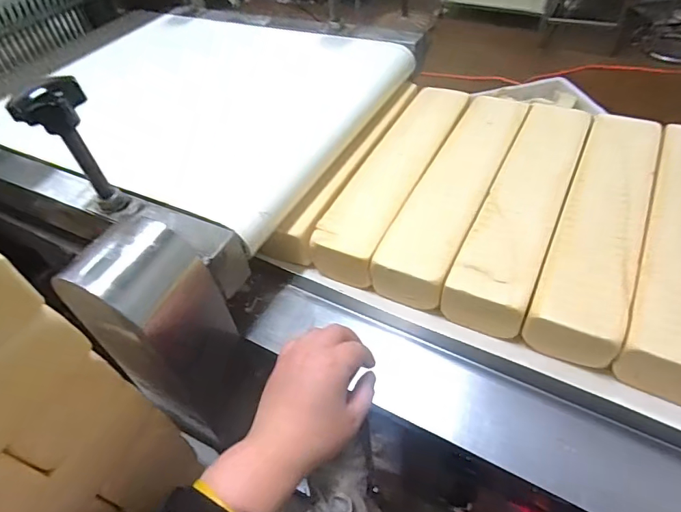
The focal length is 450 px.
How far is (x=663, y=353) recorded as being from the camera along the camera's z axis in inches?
13.86

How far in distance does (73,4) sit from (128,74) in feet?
0.809

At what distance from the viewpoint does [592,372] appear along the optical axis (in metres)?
0.412

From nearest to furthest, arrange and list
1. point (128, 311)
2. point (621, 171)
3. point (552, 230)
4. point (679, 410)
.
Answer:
point (128, 311), point (679, 410), point (552, 230), point (621, 171)

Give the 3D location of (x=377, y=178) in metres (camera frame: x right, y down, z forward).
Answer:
(0.044, -0.094, 0.545)

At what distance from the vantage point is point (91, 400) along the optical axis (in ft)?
1.090

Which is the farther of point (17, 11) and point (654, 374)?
point (17, 11)

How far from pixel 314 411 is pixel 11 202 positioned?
59.7 cm

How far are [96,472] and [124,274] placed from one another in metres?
0.159

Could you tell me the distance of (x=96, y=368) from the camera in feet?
1.073

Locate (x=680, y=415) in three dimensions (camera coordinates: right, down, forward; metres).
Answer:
(0.284, 0.133, 0.374)

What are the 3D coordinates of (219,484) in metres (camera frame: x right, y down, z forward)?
(-0.082, 0.155, 0.304)

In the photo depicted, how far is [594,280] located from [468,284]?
0.113 metres

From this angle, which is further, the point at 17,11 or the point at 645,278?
the point at 17,11

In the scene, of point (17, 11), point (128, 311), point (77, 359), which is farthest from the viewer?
point (17, 11)

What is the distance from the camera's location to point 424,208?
50.0 cm

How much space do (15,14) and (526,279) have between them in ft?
3.156

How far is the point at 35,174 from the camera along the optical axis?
20.56 inches

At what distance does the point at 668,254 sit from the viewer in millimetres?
425

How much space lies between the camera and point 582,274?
0.417 metres

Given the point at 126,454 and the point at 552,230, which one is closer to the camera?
the point at 126,454

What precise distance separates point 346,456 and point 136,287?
43.7 cm

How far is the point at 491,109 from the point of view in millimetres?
630
